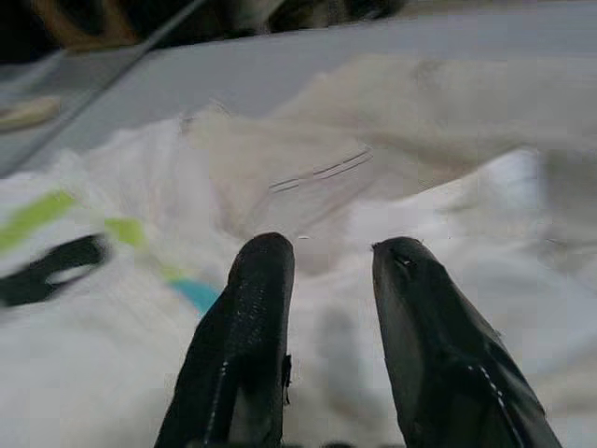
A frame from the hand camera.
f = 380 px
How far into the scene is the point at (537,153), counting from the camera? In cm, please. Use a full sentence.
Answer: The distance between the lens and the point at (537,153) is 22.8 centimeters.
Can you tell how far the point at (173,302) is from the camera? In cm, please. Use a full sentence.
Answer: Measured from the camera, the point at (173,302) is 17.3 centimeters away.
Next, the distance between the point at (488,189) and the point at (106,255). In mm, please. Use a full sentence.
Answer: The straight-line distance between the point at (488,189) and the point at (106,255) is 234 millimeters.
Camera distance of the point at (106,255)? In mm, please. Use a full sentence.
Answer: Relative to the camera, the point at (106,255) sits at a depth of 250 millimeters.
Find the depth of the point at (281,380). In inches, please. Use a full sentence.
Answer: Seen from the camera, the point at (281,380) lies at a depth of 2.7 inches.
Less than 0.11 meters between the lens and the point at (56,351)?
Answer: No.
